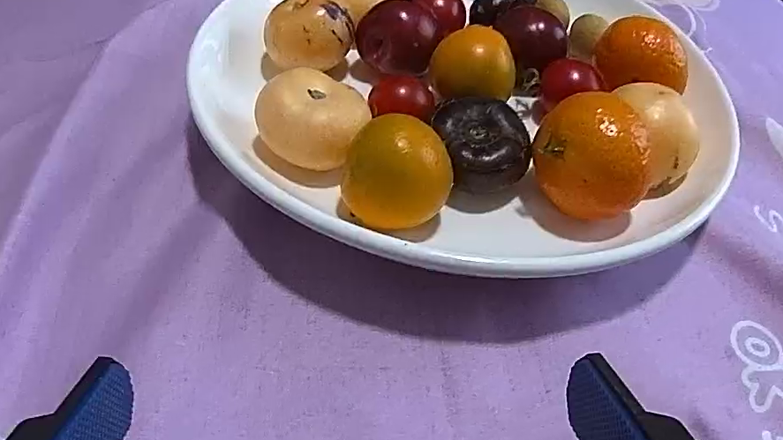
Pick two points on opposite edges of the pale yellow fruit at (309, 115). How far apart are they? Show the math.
Physical size ≈ 3.6 cm
Edge pixels: (283, 158), (331, 79)
Size in the image = sqrt((331 - 283)^2 + (158 - 79)^2) = 92 px
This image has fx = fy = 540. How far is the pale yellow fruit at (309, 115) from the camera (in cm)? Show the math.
Depth = focal length * physical size / size in the image = 540 * 3.6 / 92 = 21.1 cm
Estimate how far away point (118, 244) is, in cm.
20.1
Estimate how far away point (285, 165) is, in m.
0.208
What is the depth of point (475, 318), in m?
0.180
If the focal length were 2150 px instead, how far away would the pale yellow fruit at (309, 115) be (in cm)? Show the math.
Depth = focal length * physical size / size in the image = 2150 * 3.6 / 92 = 84.1 cm
